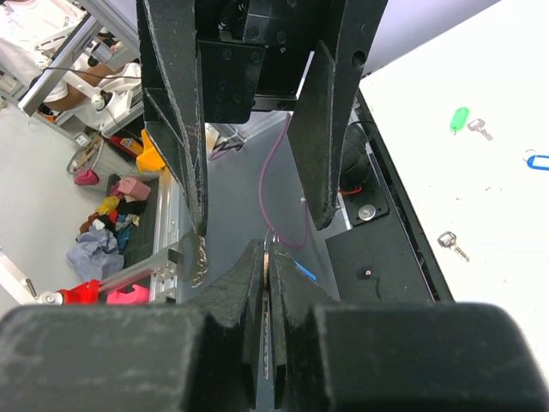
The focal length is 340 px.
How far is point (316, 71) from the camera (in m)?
0.169
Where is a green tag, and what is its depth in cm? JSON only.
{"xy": [461, 113], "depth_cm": 57.9}
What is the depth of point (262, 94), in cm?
19.8
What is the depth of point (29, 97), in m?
0.732
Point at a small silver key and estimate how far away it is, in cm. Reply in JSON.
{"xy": [447, 239], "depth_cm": 49.9}
